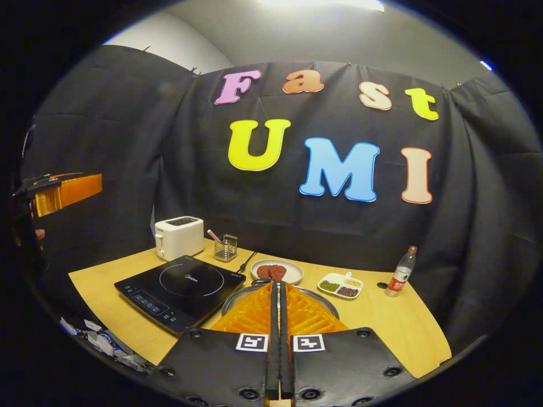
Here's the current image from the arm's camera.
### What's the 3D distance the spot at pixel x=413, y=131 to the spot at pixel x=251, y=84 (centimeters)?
97.6 centimeters

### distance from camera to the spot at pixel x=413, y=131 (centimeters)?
65.1 centimeters

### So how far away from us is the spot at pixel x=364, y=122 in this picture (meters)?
0.733 meters

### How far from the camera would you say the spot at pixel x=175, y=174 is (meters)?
1.018 meters

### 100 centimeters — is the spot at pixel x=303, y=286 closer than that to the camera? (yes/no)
Yes

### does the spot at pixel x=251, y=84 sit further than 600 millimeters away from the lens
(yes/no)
Yes

